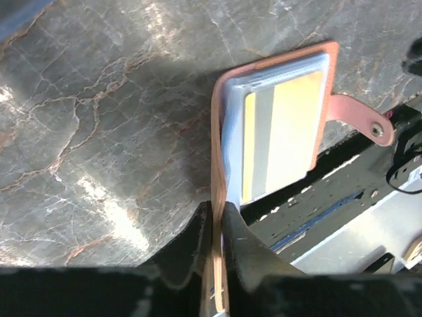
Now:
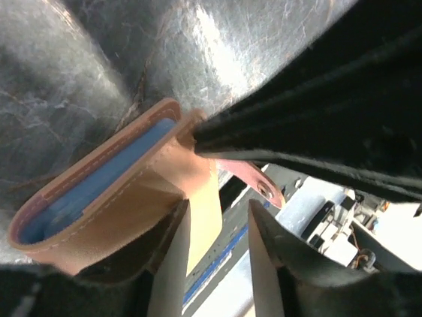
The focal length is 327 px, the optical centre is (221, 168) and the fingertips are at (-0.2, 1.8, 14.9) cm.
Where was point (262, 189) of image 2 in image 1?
[375, 128]
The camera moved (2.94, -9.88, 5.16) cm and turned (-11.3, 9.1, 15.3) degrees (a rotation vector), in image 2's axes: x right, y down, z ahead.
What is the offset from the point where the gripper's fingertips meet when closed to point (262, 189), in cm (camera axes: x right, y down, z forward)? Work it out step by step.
In image 1: (375, 128)
Lens distortion: small
Without the rotation = (375, 128) rotated by (11.3, -9.1, -15.3) degrees = (298, 32)
Disparity in y = 32 - 189 = -157 px
Pixels from centre = 32 - 168 = -136 px
Depth = (focal length * move down - pixels from centre * move ahead) / disparity = (327 * (-9.88) - (-136) * 5.16) / (-157) = (-3230.76 - (-701.76)) / (-157) = -2529 / (-157) = 16.1 cm
Right of the camera = (x - centre x) * depth / focal length = (262 - 221) * 16.1 / 327 = 2.0 cm
Down from the camera = (y - centre y) * depth / focal length = (189 - 168) * 16.1 / 327 = 1.0 cm
Offset = (right, down, depth) - fingertips = (2.0, 1.0, 16.1) - (-0.2, 1.8, 14.9) = (2.2, -0.8, 1.2) cm
If I closed now, would that point be between the fingertips? maybe
